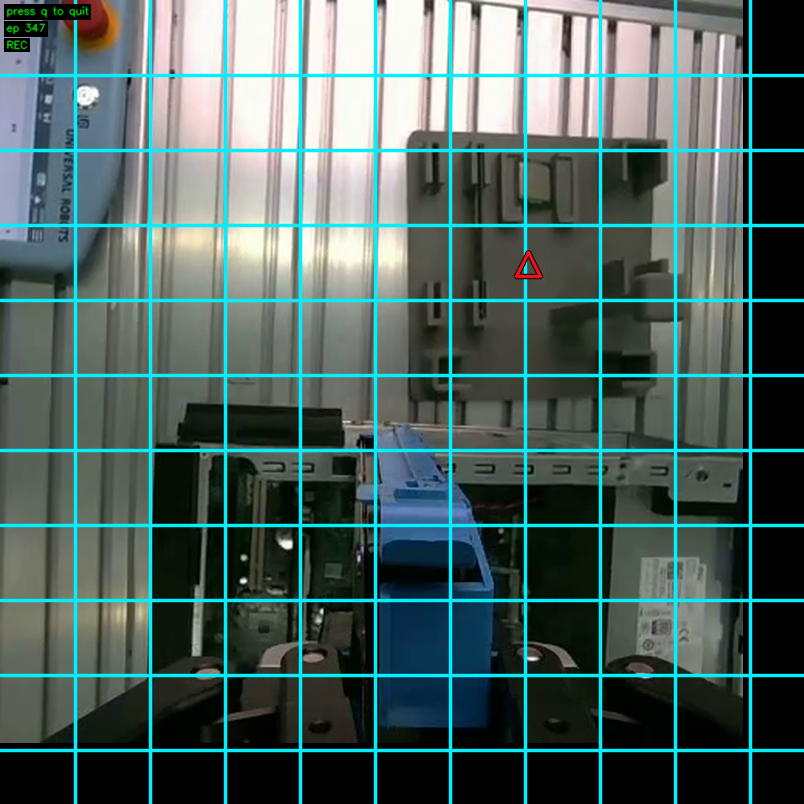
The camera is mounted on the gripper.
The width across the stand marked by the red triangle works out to 20.6 cm.
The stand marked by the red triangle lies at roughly 50.7 cm from the camera.
